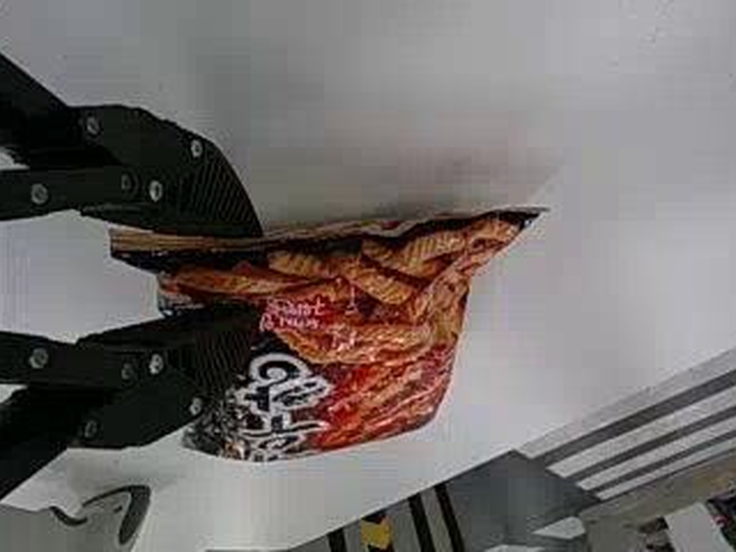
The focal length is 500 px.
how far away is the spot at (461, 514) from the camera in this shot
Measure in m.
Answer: It's 4.223 meters away.
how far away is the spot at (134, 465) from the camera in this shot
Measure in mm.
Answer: The camera is 402 millimeters from the spot at (134, 465).
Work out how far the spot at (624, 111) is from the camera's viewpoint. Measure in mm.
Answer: It's roughly 233 millimeters from the lens.
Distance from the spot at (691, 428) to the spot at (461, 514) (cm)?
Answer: Around 206.6 centimeters, point to point.
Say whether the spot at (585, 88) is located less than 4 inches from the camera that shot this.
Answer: No.
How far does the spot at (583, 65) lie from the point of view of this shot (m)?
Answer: 0.210 meters or so.
